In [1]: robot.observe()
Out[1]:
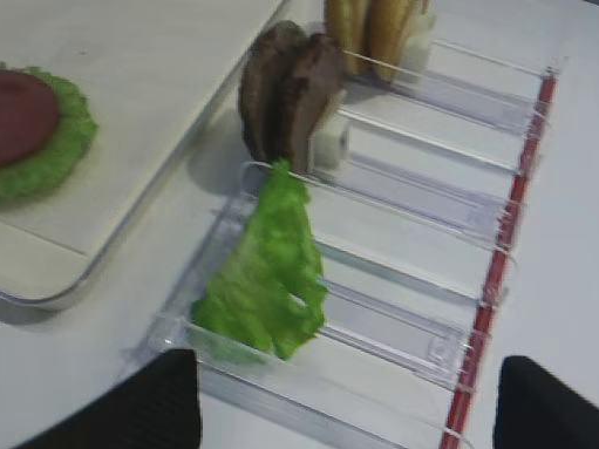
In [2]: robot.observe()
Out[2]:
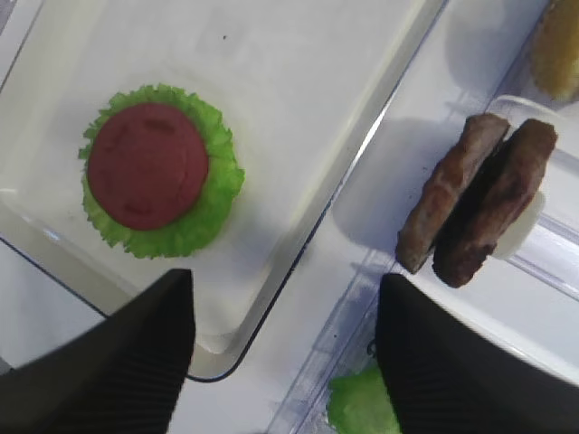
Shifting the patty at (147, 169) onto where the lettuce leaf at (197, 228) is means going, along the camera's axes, 3.3 cm right, 3.9 cm down and 0.0 cm back.
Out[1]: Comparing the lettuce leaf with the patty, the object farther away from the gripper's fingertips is the patty.
